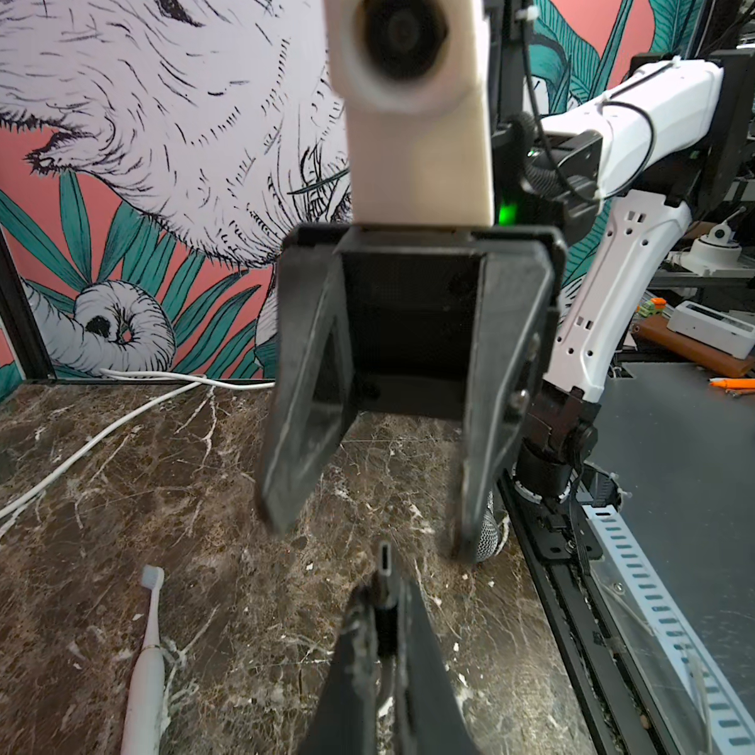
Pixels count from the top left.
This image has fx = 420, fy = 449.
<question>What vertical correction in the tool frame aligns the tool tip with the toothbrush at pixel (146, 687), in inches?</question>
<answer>Down: 10.6 inches.</answer>
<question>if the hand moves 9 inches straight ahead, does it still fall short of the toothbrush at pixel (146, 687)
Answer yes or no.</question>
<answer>No.</answer>
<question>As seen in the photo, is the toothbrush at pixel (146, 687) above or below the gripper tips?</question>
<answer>Below.</answer>
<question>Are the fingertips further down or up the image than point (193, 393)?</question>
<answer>Down.</answer>
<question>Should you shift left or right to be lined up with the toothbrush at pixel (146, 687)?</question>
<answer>Left.</answer>
